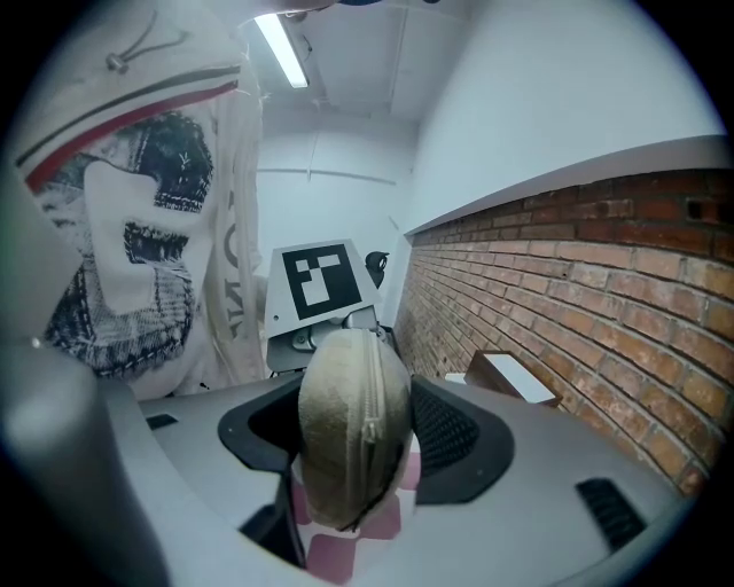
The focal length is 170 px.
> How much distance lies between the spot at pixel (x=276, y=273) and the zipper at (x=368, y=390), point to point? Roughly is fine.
Somewhere around 96 mm.
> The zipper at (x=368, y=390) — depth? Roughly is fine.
82 mm, roughly.
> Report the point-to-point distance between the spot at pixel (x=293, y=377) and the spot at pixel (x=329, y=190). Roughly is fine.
Somewhere around 2395 mm.
